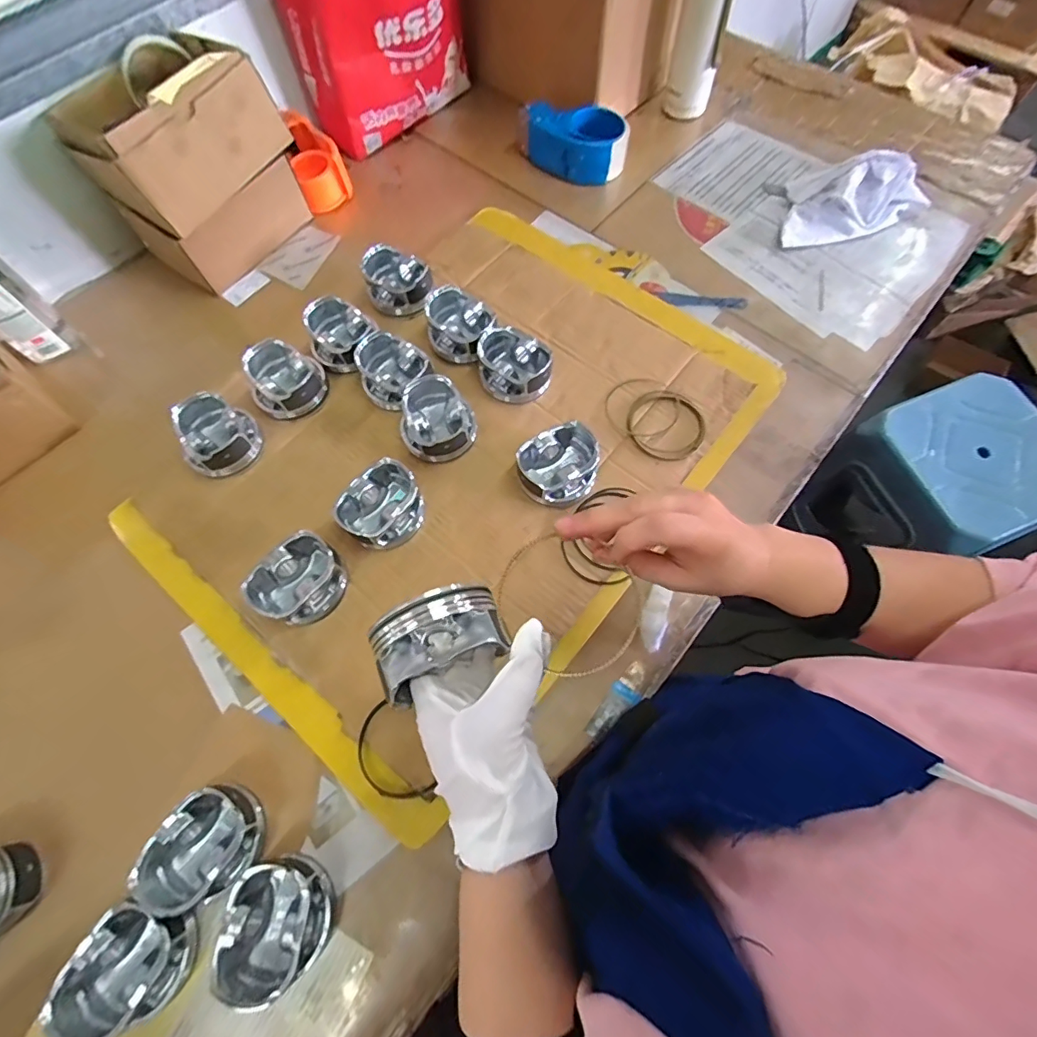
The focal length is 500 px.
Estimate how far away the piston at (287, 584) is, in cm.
49.9
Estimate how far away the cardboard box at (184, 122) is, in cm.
59.2
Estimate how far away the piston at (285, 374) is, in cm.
58.9
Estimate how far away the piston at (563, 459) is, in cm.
54.4
